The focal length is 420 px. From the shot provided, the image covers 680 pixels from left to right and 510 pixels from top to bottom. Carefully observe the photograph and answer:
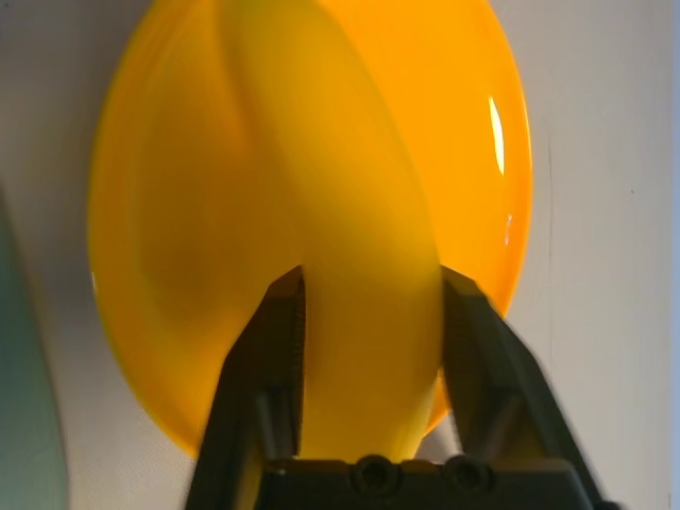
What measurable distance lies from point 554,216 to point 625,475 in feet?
1.05

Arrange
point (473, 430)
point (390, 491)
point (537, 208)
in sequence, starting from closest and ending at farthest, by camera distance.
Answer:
point (390, 491) → point (473, 430) → point (537, 208)

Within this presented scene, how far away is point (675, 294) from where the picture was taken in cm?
52.7

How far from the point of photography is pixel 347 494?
60 millimetres

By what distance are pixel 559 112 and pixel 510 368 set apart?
0.28 m

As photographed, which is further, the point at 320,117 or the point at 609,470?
the point at 609,470

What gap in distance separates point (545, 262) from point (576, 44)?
0.18 metres

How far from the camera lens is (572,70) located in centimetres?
31.9

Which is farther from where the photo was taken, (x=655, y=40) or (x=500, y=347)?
(x=655, y=40)

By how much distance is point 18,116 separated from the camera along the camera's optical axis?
0.329 ft

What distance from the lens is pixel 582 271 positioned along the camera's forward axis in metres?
0.34

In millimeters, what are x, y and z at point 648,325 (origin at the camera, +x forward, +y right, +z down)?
(474, 362, 82)

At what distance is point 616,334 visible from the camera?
0.40 metres

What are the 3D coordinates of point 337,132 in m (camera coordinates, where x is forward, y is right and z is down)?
(0.103, 0.001, -0.030)

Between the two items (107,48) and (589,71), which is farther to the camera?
(589,71)

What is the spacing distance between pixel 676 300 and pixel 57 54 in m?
0.67

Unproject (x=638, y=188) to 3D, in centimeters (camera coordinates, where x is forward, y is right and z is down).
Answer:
(43.4, 32.1, -6.9)

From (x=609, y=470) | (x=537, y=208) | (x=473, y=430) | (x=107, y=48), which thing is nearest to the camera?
(x=473, y=430)

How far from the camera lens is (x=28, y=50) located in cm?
10.1

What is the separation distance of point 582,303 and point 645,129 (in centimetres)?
24.4

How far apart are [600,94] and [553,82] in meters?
0.10

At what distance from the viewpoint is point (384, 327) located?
0.10m

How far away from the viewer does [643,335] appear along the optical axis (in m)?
0.46
